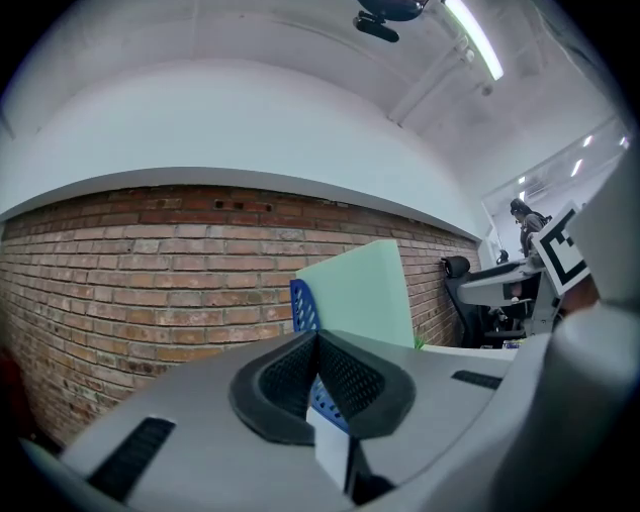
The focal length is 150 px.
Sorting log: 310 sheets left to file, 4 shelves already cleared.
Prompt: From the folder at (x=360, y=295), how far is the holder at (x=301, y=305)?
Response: Approximately 152 mm

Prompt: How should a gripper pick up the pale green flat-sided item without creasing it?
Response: Grip it gently by its edge.

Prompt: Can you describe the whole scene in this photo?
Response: A wide-angle view looks past a gripper's dark textured fingers towards a brick wall with a pale wall above it. A light green flat-sided item stands in front of the bricks beside a blue piece with holes in it. On the right are a dark chair, a black-and-white square marker and a person in the background.

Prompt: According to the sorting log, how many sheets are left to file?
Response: There are 310 sheets left to file.

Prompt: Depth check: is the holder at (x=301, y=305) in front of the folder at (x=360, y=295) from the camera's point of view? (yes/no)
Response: No

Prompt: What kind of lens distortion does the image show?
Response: Strong fisheye curvature with dark corners.

